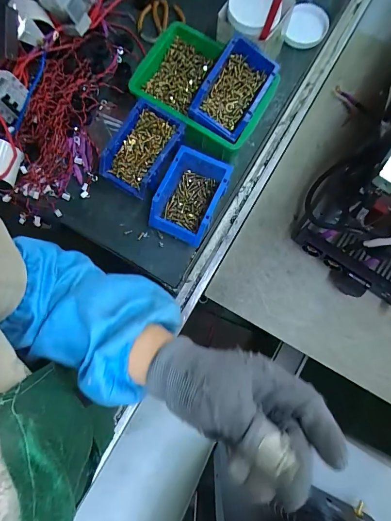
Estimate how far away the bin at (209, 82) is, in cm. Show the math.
Opposite edges: (256, 46), (206, 128)
True size ≈ 18.5 cm
Size in the image = sqrt((256 - 206)^2 + (128 - 46)^2) = 96 px
Focal length ≈ 300 px
Depth = focal length * true size / size in the image = 300 * 18.5 / 96 = 57.8 cm
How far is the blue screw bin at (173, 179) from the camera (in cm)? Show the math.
Opposite edges: (207, 155), (170, 235)
True size ≈ 17.0 cm
Size in the image = sqrt((207 - 170)^2 + (235 - 155)^2) = 88 px
Depth = focal length * true size / size in the image = 300 * 17.0 / 88 = 58.0 cm
